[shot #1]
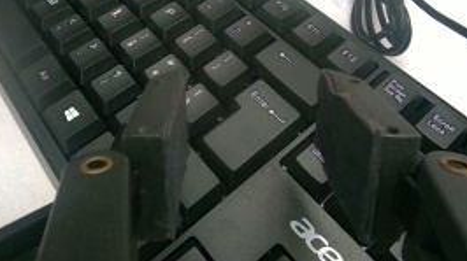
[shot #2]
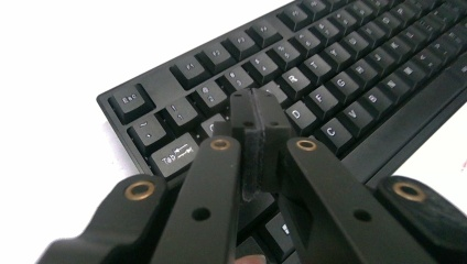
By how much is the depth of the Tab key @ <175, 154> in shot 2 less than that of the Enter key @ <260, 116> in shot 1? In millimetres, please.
24
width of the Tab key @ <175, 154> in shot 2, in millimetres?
14
